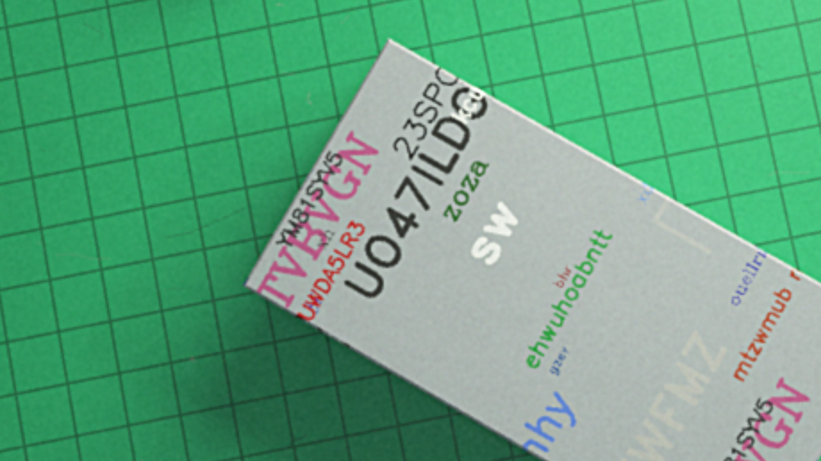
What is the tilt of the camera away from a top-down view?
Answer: 7 deg.
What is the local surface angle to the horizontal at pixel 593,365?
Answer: 0 deg.
